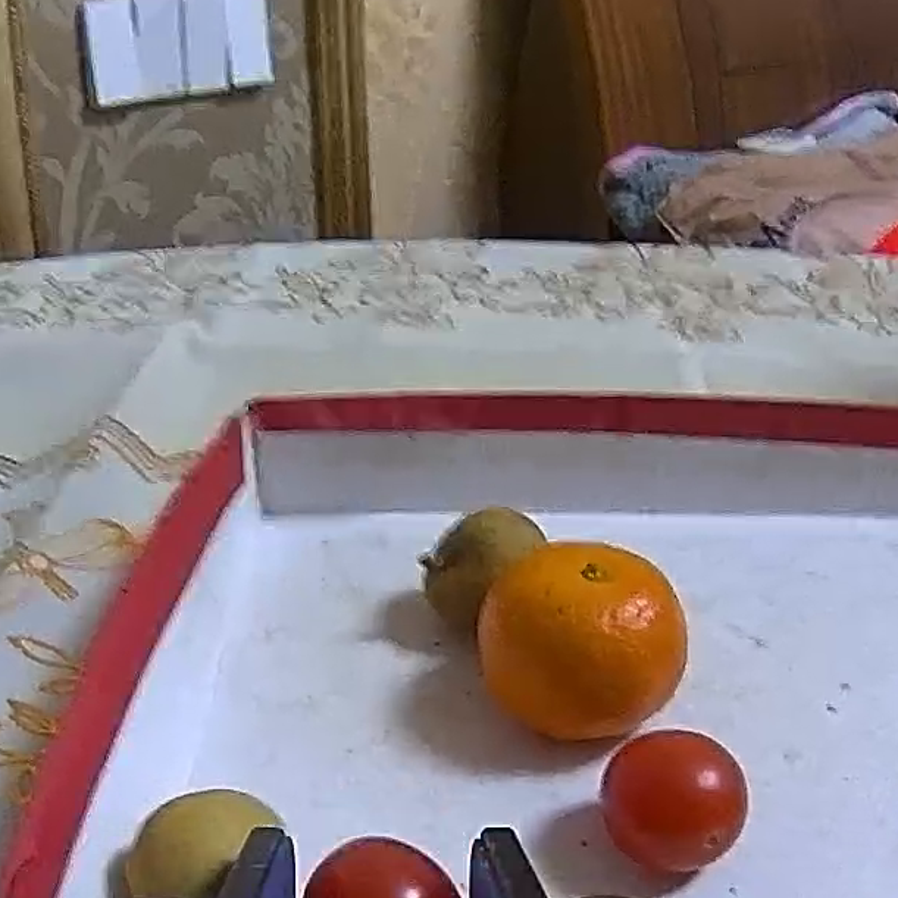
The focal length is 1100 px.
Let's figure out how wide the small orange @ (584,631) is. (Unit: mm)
43
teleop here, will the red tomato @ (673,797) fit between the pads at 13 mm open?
No
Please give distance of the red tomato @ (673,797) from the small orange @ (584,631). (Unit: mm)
42
